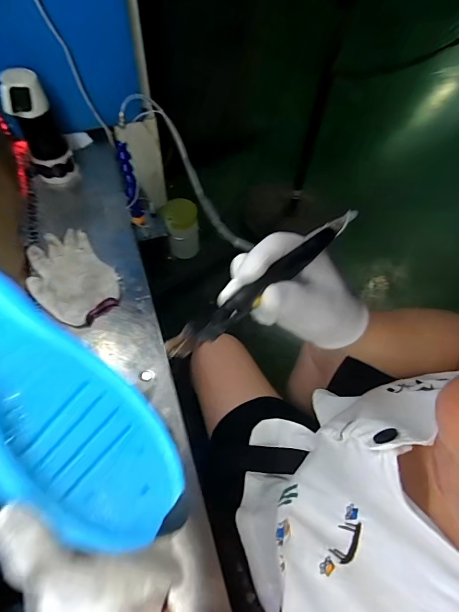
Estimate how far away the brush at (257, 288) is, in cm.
26.3
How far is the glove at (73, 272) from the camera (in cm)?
69.4
